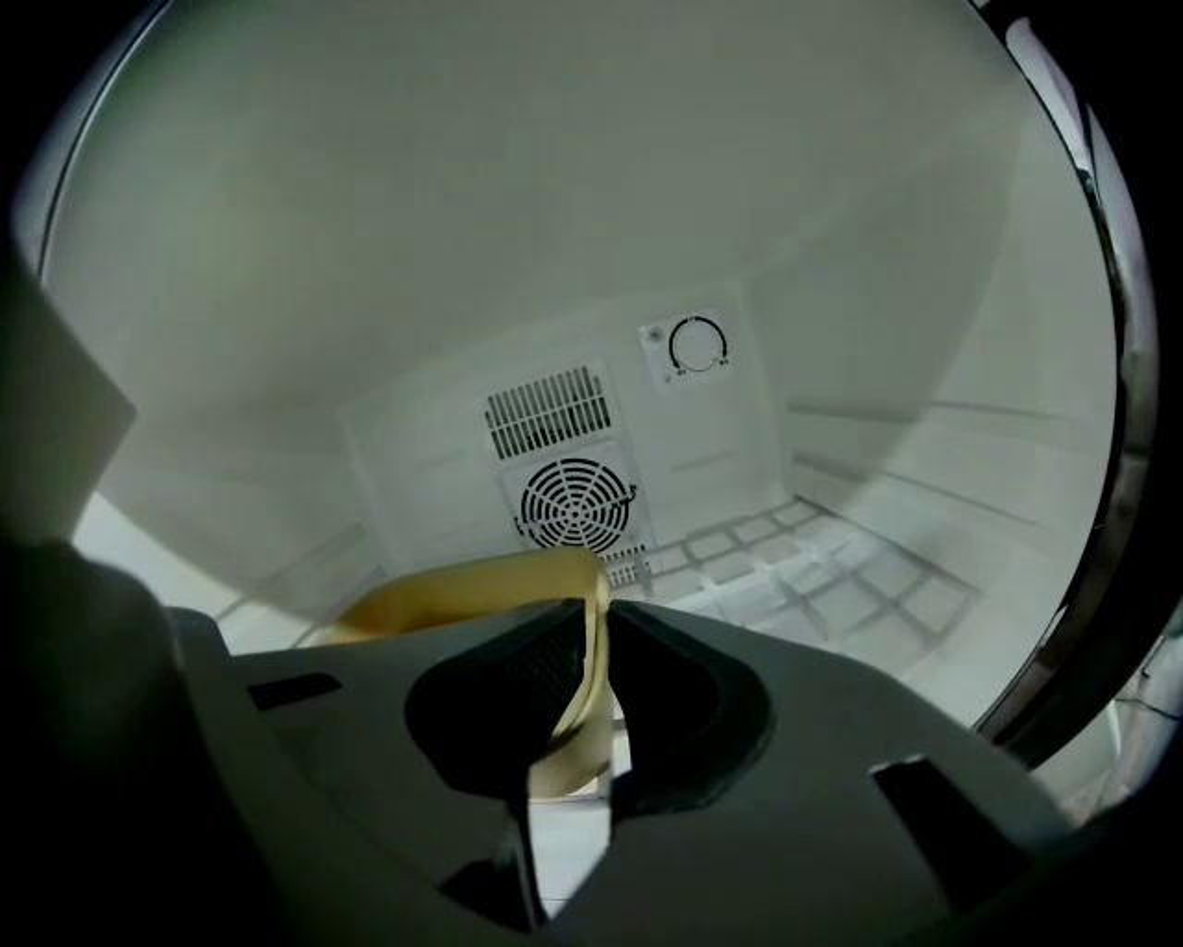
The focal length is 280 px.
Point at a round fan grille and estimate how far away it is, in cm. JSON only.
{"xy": [573, 504], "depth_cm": 21.4}
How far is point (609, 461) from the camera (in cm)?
21.1
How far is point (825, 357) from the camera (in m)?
0.14
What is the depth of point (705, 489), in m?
0.22
